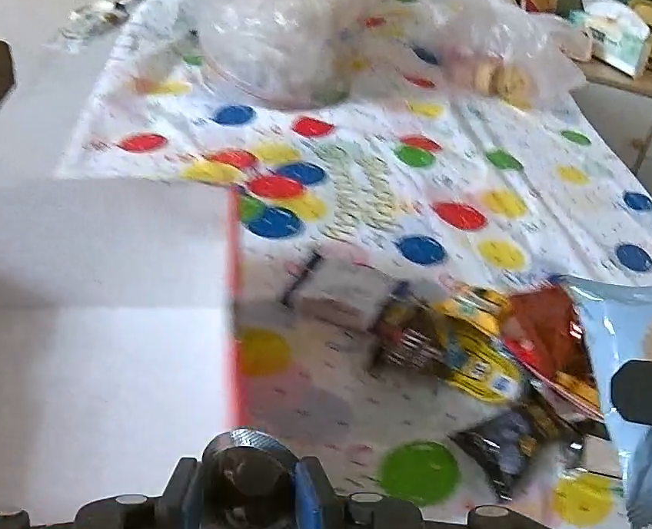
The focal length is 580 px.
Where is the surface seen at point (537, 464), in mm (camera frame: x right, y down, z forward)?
(144, 127, 348)

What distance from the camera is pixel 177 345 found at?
378mm

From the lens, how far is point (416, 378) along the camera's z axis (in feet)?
1.273

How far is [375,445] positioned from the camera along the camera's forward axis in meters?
0.345

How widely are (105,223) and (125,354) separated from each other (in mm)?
90

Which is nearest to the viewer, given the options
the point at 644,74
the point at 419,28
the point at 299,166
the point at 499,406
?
the point at 499,406

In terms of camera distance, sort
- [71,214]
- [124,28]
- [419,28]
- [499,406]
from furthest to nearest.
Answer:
[419,28]
[124,28]
[499,406]
[71,214]

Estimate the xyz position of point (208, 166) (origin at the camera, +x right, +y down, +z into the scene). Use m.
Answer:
(-0.111, -0.096, 0.544)

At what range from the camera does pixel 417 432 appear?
1.168 feet

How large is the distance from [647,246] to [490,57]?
33.6 cm

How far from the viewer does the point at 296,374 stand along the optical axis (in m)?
0.378

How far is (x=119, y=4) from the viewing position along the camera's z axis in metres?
0.878

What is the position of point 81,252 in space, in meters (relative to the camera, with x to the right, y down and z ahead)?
(-0.162, -0.010, 0.360)

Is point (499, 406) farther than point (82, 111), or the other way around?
point (82, 111)

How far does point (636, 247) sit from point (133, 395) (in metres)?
0.520

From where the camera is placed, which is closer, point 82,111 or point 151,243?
point 151,243

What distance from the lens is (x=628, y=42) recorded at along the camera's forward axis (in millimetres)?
921

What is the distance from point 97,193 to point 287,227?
0.189 meters

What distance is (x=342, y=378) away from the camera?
15.00 inches

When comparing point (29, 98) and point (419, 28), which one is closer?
point (29, 98)

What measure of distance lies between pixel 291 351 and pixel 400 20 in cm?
70.7

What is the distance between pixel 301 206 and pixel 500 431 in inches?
10.55

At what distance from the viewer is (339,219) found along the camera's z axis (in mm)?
509
